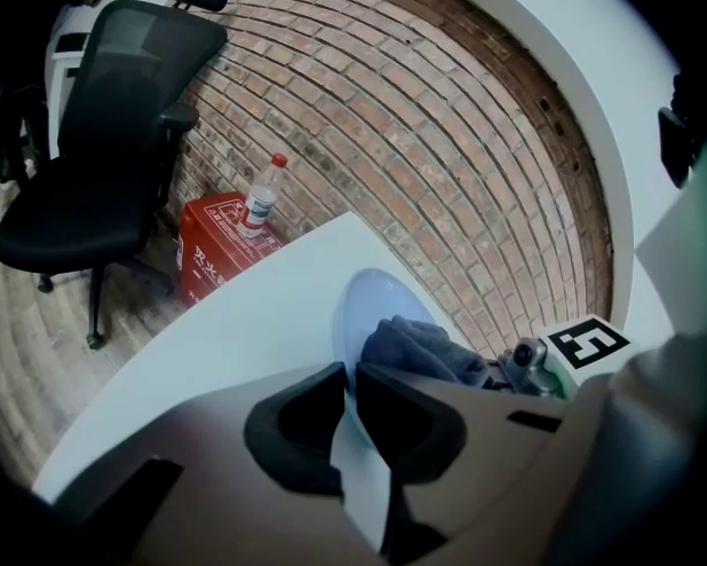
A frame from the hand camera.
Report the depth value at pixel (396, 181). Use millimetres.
383 mm from the camera.
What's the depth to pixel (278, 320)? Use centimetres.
It's 12.5 cm away.
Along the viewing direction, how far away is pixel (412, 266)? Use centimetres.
I'd say 48.2 cm.
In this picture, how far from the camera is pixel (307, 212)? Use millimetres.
It's 466 mm away.
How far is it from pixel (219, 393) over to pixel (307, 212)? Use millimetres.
Best guess: 475 mm.
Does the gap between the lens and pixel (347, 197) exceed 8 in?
yes
